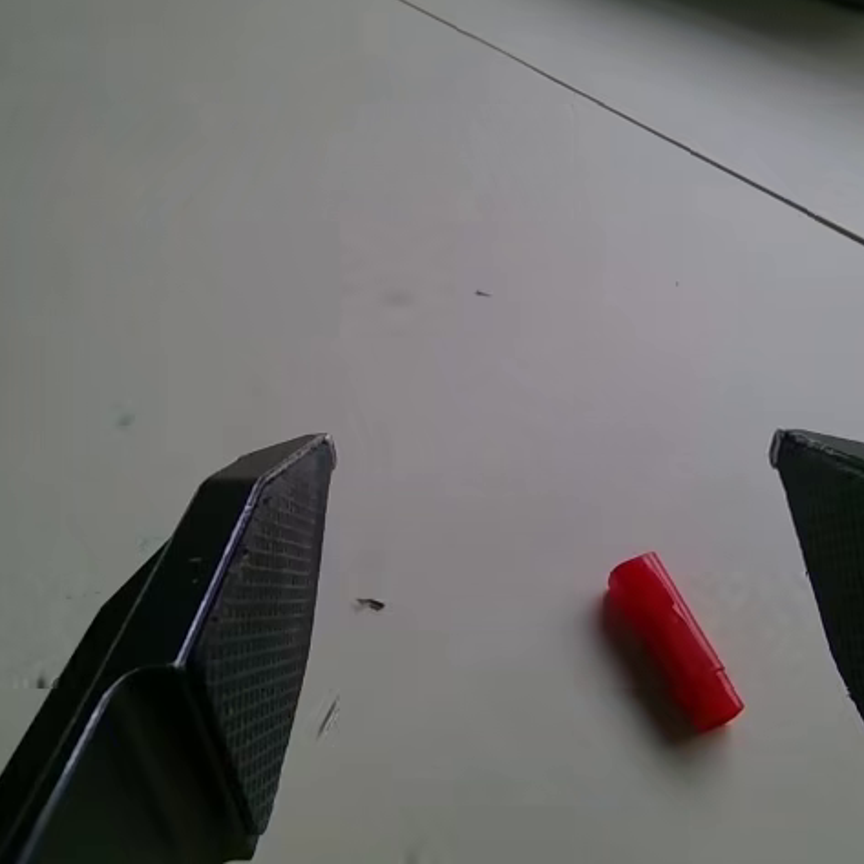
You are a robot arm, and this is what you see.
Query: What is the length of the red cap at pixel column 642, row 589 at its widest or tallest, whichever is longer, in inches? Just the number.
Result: 1.2
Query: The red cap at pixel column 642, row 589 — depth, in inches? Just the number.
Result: 5.2
